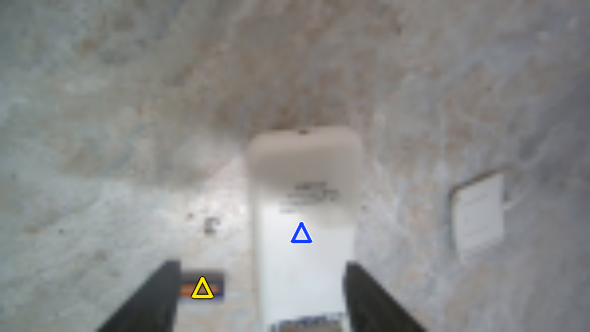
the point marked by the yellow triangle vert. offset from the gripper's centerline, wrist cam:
down: 0.044 metres
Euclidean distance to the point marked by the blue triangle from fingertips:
0.030 metres
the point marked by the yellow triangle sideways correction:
left: 0.034 metres
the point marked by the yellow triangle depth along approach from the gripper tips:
0.022 metres
